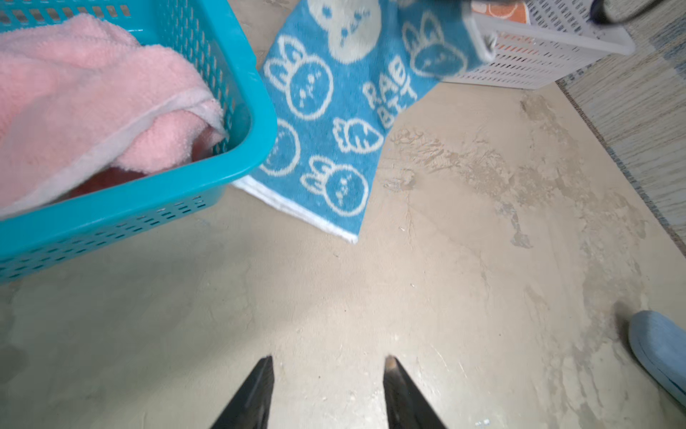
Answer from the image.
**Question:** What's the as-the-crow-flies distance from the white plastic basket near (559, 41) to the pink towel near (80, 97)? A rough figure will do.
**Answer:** 17 inches.

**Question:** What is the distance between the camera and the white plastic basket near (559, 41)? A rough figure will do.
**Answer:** 11 inches.

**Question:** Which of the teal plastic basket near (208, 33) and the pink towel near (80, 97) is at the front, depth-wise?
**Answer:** The pink towel.

